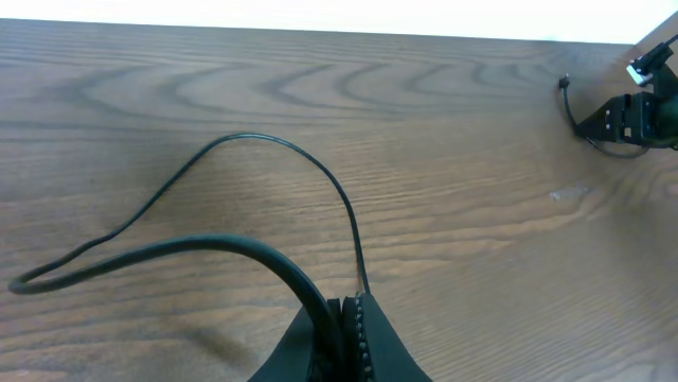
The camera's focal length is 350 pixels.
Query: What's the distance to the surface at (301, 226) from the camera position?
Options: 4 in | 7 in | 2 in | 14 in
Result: 14 in
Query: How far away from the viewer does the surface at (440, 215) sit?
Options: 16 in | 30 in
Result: 16 in
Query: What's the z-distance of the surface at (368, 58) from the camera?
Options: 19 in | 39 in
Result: 19 in
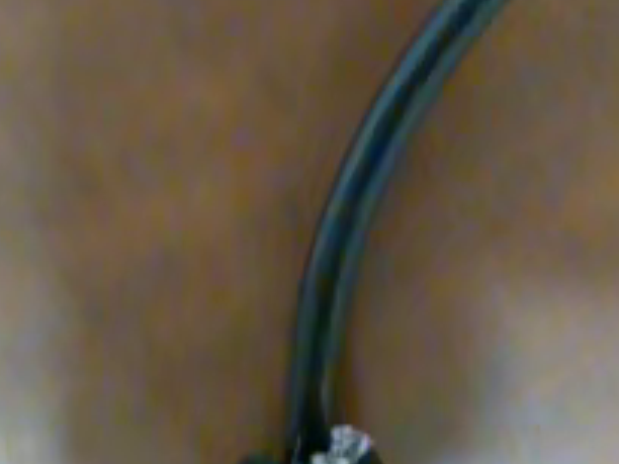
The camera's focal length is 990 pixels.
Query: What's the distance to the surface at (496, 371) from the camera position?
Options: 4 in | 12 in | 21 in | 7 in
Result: 4 in
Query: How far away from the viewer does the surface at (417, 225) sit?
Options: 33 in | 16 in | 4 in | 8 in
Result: 4 in
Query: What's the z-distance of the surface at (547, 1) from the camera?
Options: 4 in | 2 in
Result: 4 in
